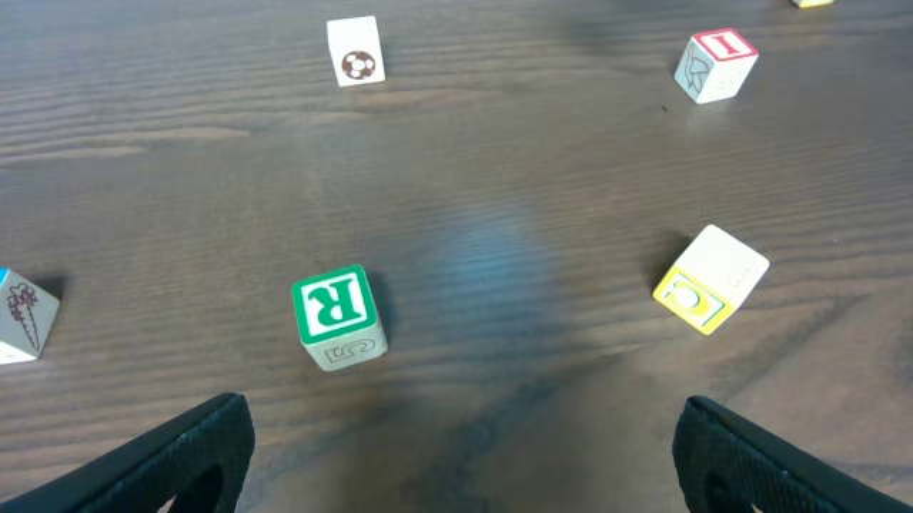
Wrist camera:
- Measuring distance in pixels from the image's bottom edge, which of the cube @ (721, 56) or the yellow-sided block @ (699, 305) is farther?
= the cube
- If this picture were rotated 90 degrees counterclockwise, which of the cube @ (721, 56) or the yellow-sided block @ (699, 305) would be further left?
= the cube
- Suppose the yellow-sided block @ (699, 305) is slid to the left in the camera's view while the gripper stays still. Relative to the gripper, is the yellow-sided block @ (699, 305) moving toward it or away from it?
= toward it
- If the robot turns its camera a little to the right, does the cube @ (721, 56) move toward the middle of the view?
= yes
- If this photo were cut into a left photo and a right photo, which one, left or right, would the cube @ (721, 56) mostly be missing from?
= left
